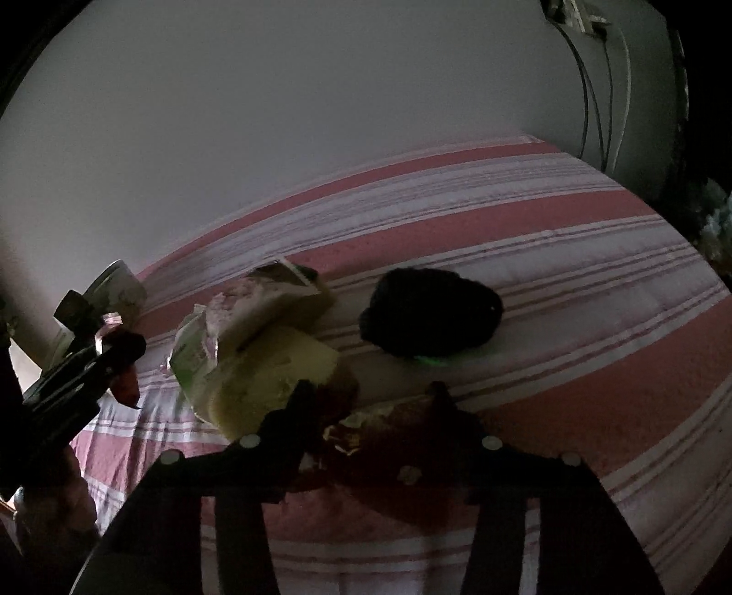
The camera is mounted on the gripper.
**Question:** between the yellow sponge at pixel x=275, y=380 and the spot at pixel x=479, y=177 which is further from camera
Answer in a sentence.
**Answer:** Of the yellow sponge at pixel x=275, y=380 and the spot at pixel x=479, y=177, the more remote from the camera is the spot at pixel x=479, y=177.

**Question:** Camera-to-green box at pixel x=192, y=357 range? No need to be exact. Answer in a sentence.
**Answer:** Measured from the camera, the green box at pixel x=192, y=357 is 151 mm away.

**Question:** Estimate the camera's range to the striped cloth at pixel x=572, y=284. No need to be exact. Answer in a sentence.
**Answer:** The striped cloth at pixel x=572, y=284 appears at a camera distance of 144 mm.

**Question:** At what distance from the camera does the spot at pixel x=366, y=371 appear? No need to be exact. Answer in a sentence.
**Answer:** The spot at pixel x=366, y=371 appears at a camera distance of 146 mm.

**Question:** how far is it the spot at pixel x=332, y=327 to the green box at pixel x=192, y=357
No need to be exact. Answer in a sentence.
**Answer:** Going straight from the spot at pixel x=332, y=327 to the green box at pixel x=192, y=357 covers 94 mm.

**Question:** Please tell me the depth of the pink packet at pixel x=256, y=298 as seen from the camera. No need to be exact. Answer in a sentence.
**Answer:** Along the camera's viewing axis, the pink packet at pixel x=256, y=298 is 144 mm out.

**Question:** Any idea how far the striped cloth at pixel x=572, y=284 is from the yellow sponge at pixel x=275, y=380? No need to be exact. Answer in a sentence.
**Answer:** distance from the striped cloth at pixel x=572, y=284 to the yellow sponge at pixel x=275, y=380 is roughly 183 mm

**Question:** What's the camera's distance to the spot at pixel x=161, y=239? No need to be exact. Answer in a sentence.
**Answer:** In camera coordinates, the spot at pixel x=161, y=239 has a depth of 428 mm.

